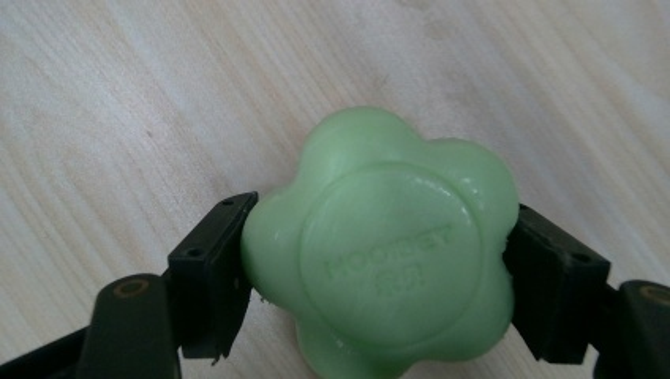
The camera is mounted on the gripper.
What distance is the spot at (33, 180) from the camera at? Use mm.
Close to 105 mm.

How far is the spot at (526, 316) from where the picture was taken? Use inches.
Looks like 2.9 in.

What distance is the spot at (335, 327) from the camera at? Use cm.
Approximately 6.9 cm.

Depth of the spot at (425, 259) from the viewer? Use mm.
Close to 66 mm.

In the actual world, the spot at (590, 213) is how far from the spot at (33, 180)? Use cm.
Close to 17.6 cm.

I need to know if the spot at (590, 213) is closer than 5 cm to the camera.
No

